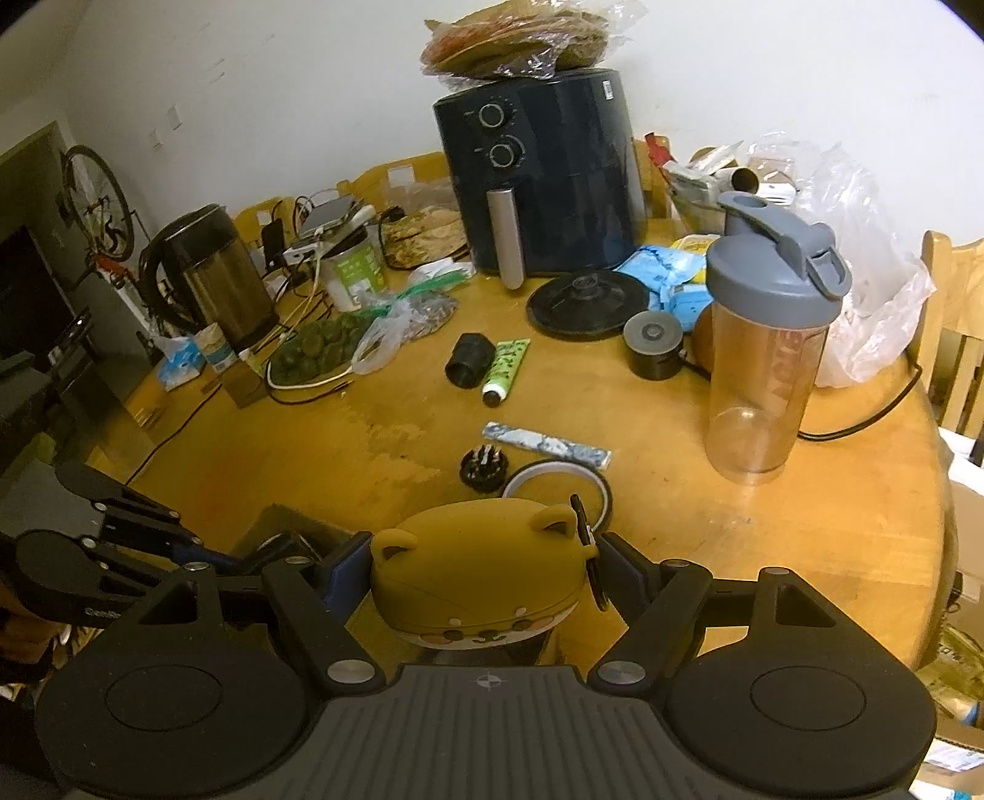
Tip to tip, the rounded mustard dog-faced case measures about 2.2 inches.
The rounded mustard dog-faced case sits 4.1 inches from the camera.
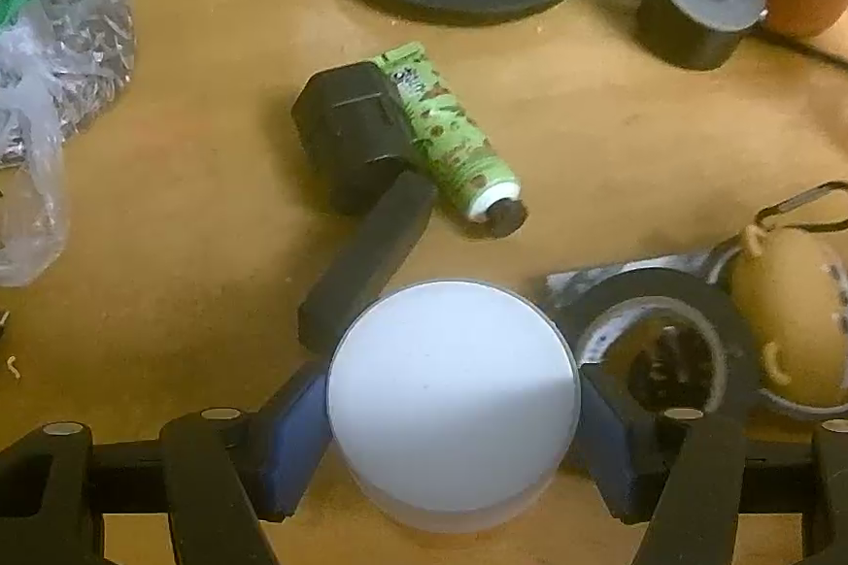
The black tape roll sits 8.9 inches from the camera.
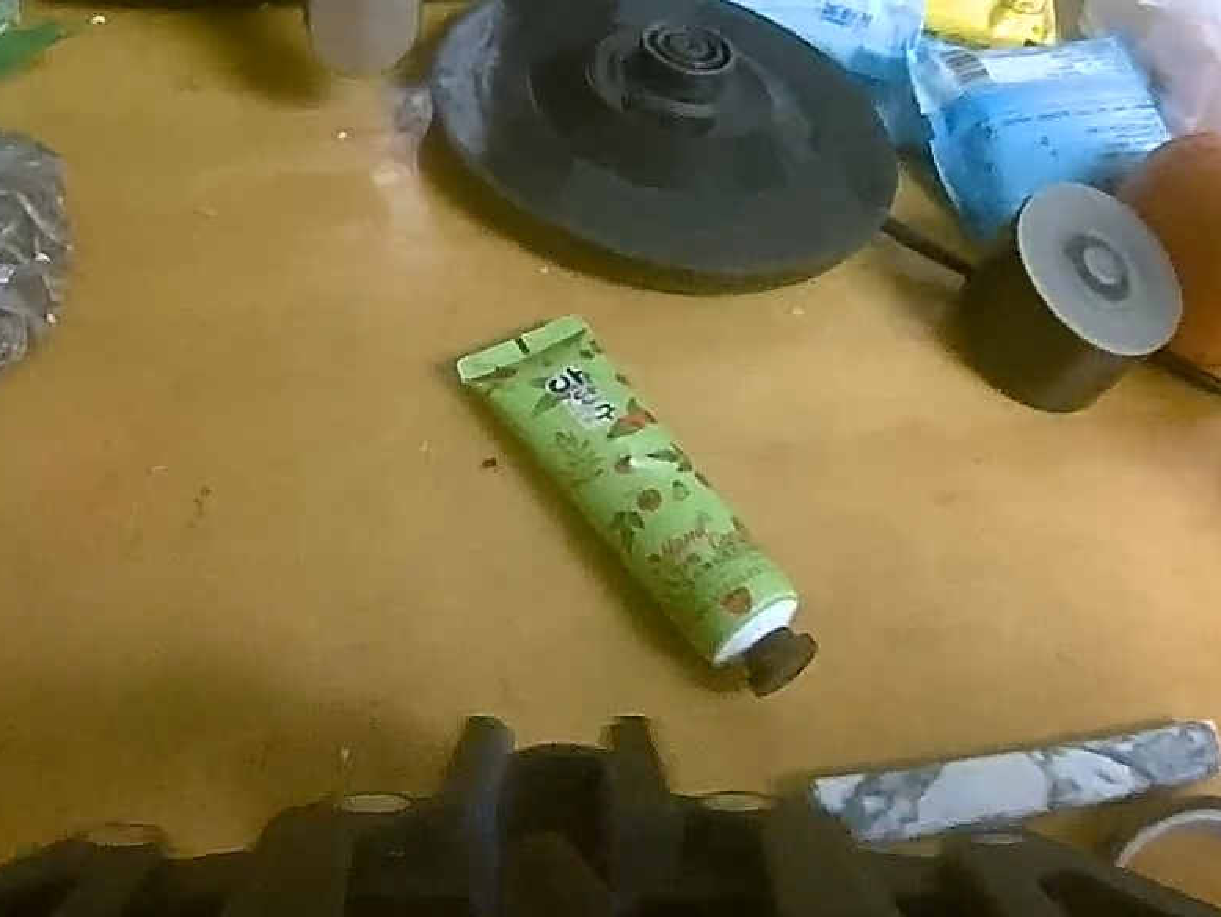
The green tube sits 9.2 inches from the camera.
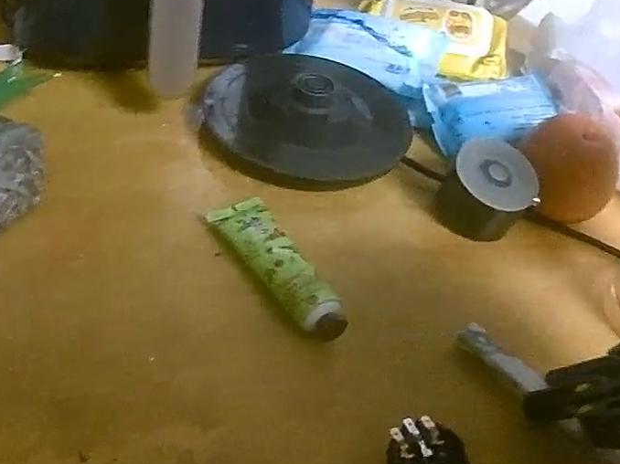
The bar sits 13.0 inches from the camera.
